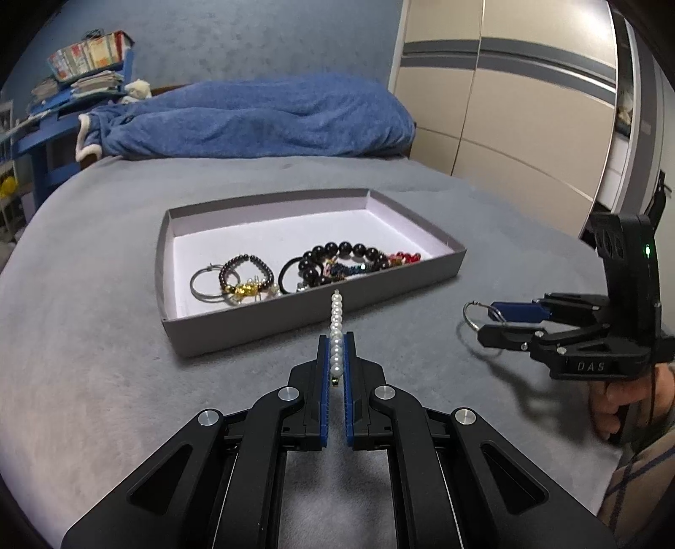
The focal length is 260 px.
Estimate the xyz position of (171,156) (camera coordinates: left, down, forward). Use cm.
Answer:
(57.9, -42.5, 69.4)

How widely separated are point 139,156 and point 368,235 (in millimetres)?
877

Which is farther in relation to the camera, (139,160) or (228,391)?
(139,160)

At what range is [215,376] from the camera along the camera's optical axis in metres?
0.141

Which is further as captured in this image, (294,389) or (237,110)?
(237,110)

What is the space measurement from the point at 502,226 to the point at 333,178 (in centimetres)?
40.5

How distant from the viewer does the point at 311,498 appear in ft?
0.298

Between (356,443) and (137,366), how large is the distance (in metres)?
0.154

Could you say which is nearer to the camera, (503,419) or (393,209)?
(503,419)

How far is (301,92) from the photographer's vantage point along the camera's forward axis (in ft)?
3.063

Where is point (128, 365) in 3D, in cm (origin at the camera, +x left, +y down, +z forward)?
(14.2, 5.9, 12.6)

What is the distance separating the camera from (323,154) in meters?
0.908

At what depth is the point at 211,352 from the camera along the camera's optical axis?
0.154m

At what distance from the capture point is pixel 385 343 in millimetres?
186

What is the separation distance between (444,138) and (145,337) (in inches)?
71.55

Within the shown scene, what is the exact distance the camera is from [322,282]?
0.710ft

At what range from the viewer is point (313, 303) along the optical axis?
0.175 m
